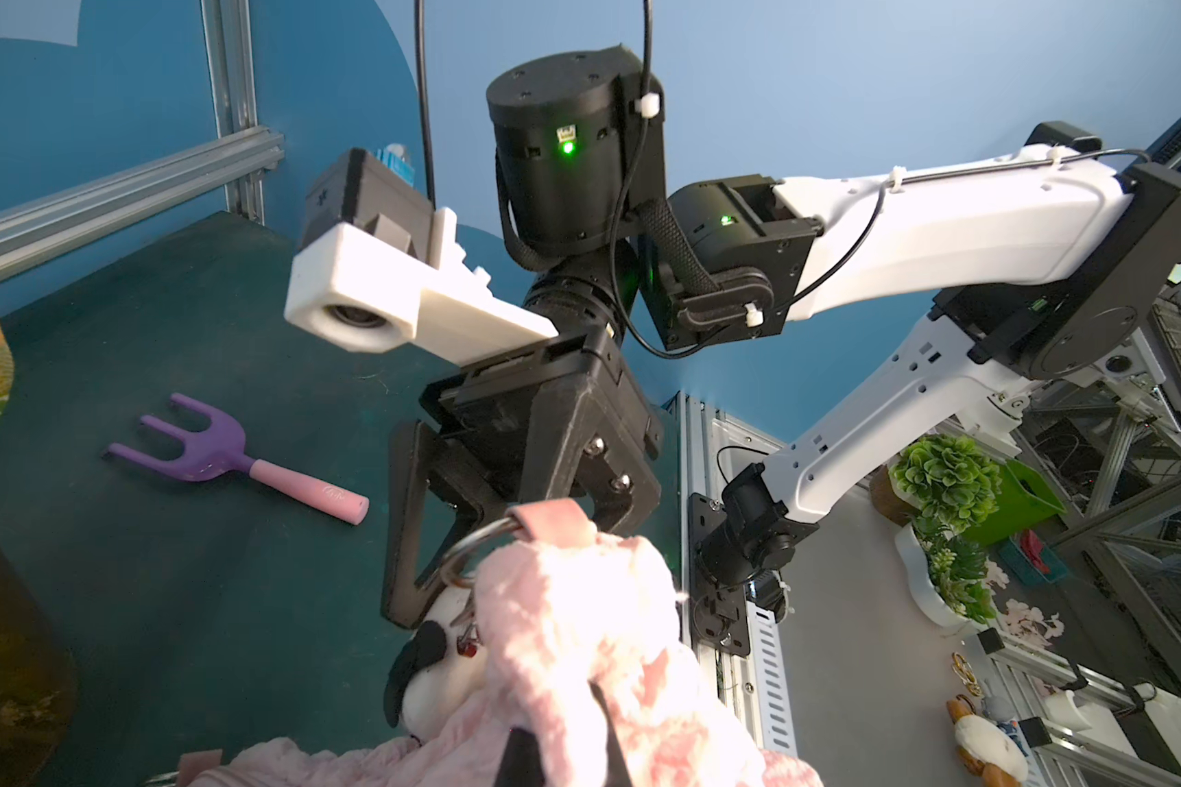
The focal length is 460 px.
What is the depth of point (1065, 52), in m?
0.441
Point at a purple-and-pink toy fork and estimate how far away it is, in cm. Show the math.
Position in the image: (215, 448)
Opposite edges: (140, 422), (367, 510)
Size in the image = √((367 - 140)² + (510 - 422)²) = 243 px
Physical size ≈ 20.7 cm
Distance = focal length · physical size / size in the image = 460 · 20.7 / 243 = 39.2 cm
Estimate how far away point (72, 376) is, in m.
0.407
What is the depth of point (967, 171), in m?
0.253
